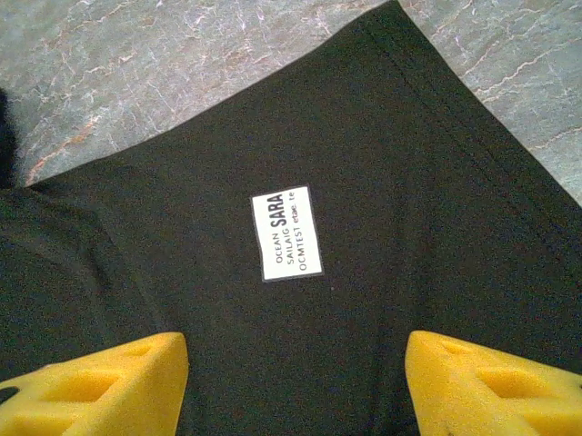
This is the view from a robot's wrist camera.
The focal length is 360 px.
Query: If one sentence says the black t-shirt seen at column 382, row 183 is not left of centre and another says the black t-shirt seen at column 382, row 183 is not right of centre, which sentence is wrong, the second or the first?
[A] the first [B] the second
Result: [B]
Query: Starting from the middle of the photo, should the arm slide right or left to touch the black t-shirt seen at column 382, row 183?
[A] left [B] right
Result: [B]
